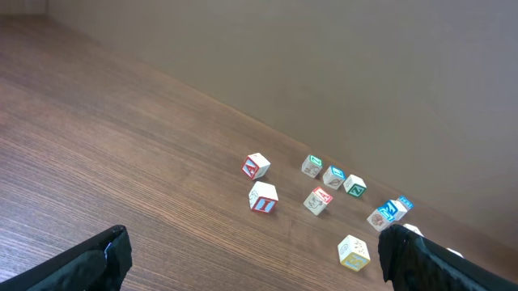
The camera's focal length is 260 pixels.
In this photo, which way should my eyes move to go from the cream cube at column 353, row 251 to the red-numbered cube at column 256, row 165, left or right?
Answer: left
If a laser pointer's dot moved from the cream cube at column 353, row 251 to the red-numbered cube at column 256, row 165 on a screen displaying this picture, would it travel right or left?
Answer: left
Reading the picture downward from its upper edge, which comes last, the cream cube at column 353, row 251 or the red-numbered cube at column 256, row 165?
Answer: the cream cube
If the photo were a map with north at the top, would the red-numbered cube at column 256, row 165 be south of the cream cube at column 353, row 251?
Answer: no
